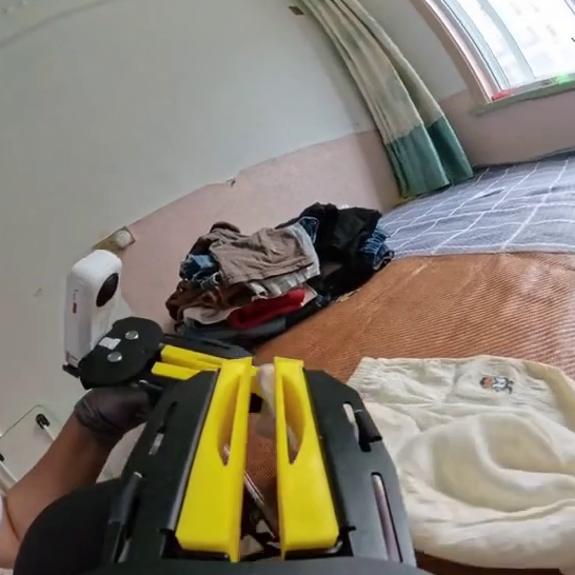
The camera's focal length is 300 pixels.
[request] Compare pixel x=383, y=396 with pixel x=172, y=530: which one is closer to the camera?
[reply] pixel x=172, y=530
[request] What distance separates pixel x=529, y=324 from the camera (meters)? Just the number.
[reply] 0.374
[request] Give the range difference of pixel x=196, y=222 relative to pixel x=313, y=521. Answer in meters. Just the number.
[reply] 1.540
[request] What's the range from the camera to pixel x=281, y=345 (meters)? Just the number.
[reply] 0.713
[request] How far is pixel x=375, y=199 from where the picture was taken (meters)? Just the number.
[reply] 2.145
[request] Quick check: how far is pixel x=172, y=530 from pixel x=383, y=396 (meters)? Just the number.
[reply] 0.360
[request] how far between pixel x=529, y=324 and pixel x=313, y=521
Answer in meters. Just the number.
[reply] 0.490
